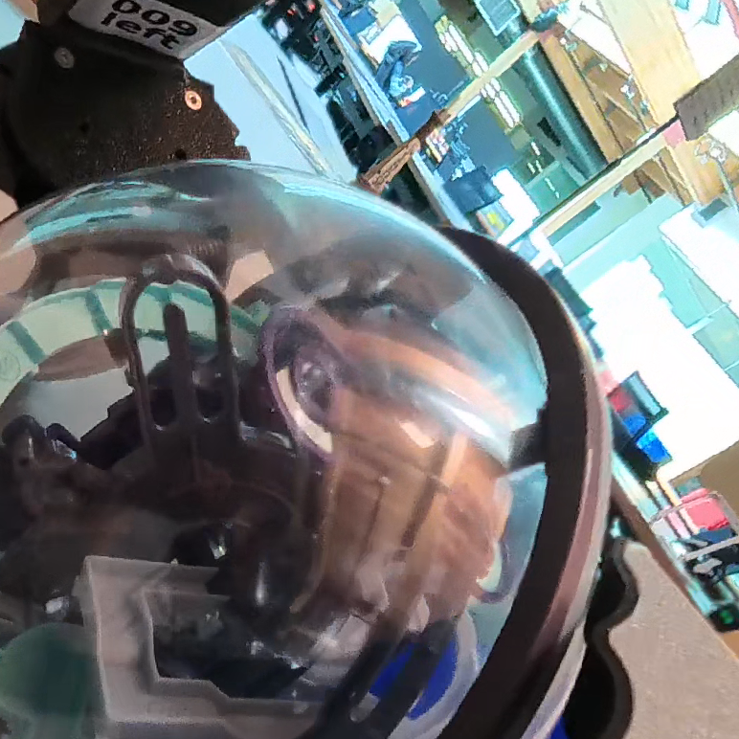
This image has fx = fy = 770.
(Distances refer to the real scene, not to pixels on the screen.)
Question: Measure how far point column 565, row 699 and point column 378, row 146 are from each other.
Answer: ~459.2 cm

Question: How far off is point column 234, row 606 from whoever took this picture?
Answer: ~10.7 cm

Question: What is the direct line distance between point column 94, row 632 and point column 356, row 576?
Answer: ~4.0 cm

